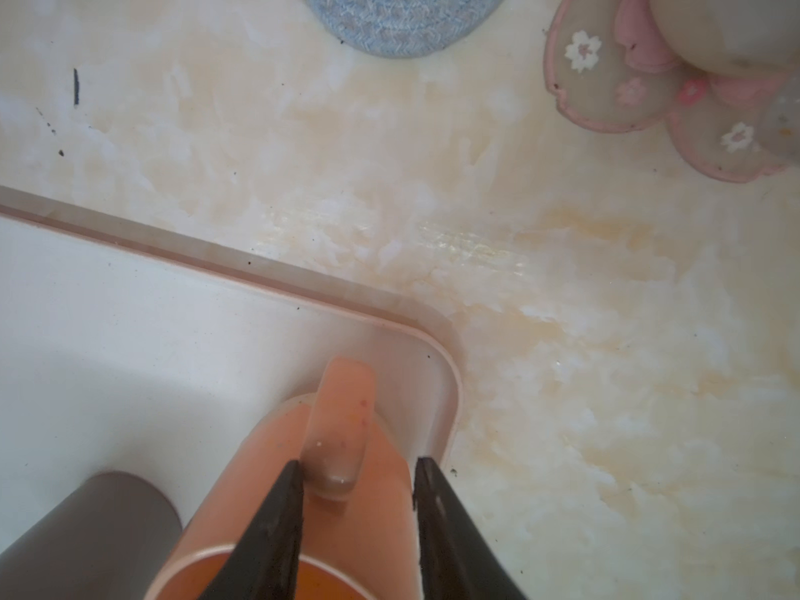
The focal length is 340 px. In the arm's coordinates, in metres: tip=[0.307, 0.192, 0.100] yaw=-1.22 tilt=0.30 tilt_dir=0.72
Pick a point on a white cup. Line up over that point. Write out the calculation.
White cup: at (730, 31)
Going straight down, the gripper lands at: (355, 478)
Gap right in the picture ≈ 0.119 m
Gap up in the picture ≈ 0.124 m
Picture right, in the arm's axes = (cos(yaw), sin(yaw)) = (cos(-1.22), sin(-1.22)) = (0.344, -0.939)
Picture up, in the arm's axes = (-sin(yaw), cos(yaw)) = (0.939, 0.344)
Move = gap right * picture right + gap up * picture up = 0.119 * (0.344, -0.939) + 0.124 * (0.939, 0.344) = (0.157, -0.069) m
Target = tip + move = (0.307, 0.192) + (0.157, -0.069) = (0.464, 0.123) m
Length of the move = sqrt(0.157^2 + (-0.069)^2) = 0.171 m
Lined up already (within 0.02 m)? 0.171 >= 0.02, so no
